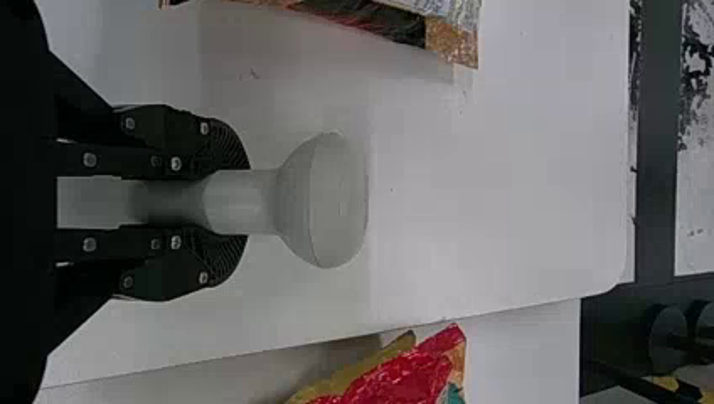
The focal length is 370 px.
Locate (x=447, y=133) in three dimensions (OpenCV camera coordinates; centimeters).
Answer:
(6.5, -5.1, 28.2)

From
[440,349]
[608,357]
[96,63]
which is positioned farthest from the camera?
[608,357]

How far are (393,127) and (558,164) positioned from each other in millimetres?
174

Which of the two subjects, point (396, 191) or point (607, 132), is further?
point (607, 132)

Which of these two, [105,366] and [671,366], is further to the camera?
[671,366]

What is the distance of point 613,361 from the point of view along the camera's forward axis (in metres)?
1.588

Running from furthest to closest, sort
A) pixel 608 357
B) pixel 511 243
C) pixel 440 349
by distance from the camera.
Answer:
1. pixel 608 357
2. pixel 511 243
3. pixel 440 349

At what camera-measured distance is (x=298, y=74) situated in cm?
23.4

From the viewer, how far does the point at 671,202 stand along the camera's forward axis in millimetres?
1751

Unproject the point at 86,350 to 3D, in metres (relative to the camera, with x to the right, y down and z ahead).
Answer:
(-0.145, 0.079, 0.190)

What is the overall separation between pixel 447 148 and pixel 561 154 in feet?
0.427

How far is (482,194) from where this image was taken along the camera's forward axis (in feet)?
0.977

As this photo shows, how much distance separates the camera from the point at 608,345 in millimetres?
1572

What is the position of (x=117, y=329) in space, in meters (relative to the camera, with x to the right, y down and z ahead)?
(-0.132, 0.069, 0.195)

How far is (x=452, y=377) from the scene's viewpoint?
0.259m

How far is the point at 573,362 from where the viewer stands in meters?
0.418

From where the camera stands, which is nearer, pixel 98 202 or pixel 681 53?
pixel 98 202

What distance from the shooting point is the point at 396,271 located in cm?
26.6

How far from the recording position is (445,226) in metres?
0.283

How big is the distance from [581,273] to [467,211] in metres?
0.153

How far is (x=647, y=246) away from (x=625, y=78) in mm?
1700

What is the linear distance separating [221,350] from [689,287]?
2.395 meters

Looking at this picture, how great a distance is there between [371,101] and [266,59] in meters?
0.074
